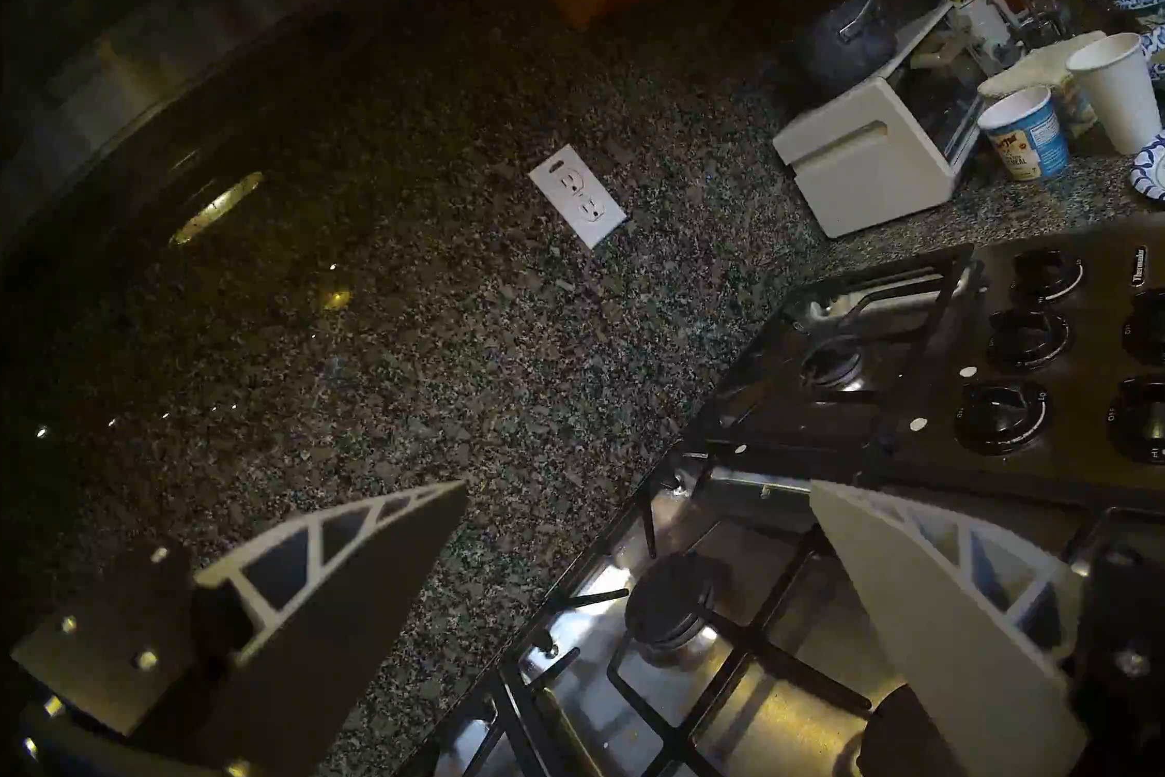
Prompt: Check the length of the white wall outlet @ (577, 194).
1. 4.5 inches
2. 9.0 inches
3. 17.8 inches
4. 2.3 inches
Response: 1. 4.5 inches

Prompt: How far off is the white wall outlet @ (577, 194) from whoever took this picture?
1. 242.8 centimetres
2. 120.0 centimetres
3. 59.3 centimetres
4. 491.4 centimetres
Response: 3. 59.3 centimetres

